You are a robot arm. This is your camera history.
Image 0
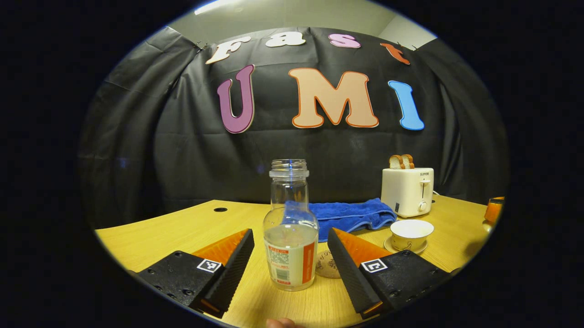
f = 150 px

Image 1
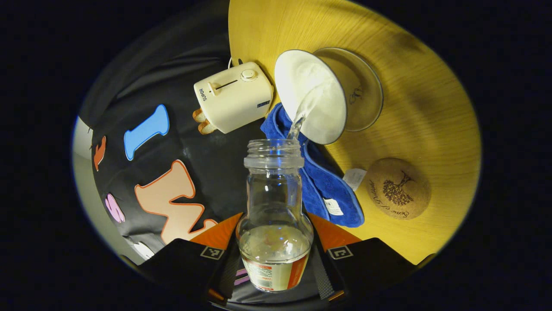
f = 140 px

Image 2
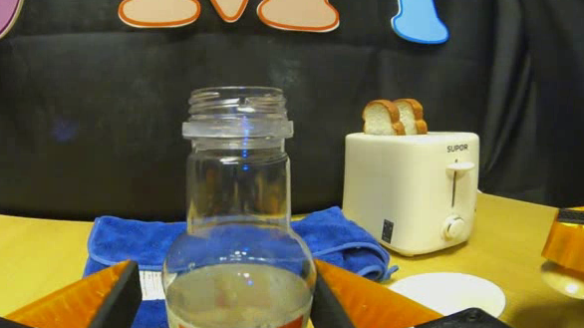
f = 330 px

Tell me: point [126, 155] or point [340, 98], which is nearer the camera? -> point [126, 155]
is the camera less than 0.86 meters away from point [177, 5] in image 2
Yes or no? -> Yes.
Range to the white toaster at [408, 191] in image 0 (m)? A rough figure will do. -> 0.33
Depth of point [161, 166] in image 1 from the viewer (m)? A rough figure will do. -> 0.40
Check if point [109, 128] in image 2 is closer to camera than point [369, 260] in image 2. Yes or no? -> No.
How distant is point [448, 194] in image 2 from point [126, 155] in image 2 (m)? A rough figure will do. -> 0.47
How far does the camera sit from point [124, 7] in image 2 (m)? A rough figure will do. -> 0.37
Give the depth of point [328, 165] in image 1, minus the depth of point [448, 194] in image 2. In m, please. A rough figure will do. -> -0.12
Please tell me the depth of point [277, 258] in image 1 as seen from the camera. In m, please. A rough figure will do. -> 0.07
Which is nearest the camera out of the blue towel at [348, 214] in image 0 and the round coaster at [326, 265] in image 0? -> round coaster
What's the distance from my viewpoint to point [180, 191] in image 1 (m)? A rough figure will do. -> 0.40
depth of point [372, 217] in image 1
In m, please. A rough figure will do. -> 0.20
